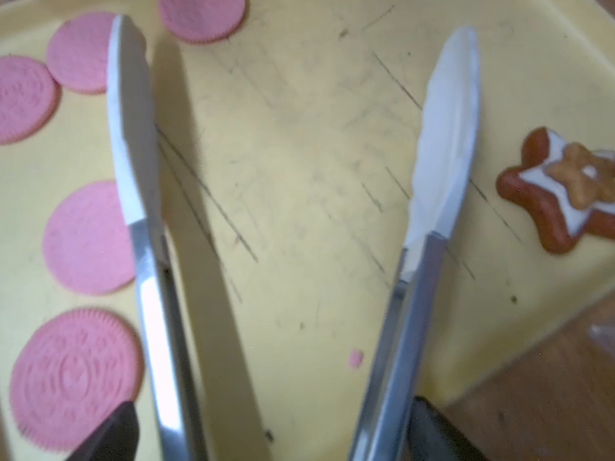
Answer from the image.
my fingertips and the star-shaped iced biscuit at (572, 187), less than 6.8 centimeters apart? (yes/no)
No
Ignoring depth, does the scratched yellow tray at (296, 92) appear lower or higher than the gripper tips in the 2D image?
Higher
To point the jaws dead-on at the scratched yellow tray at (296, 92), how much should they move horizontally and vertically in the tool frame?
Right: 1.3 centimeters, up: 7.3 centimeters
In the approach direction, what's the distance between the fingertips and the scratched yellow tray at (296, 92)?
10.1 centimeters
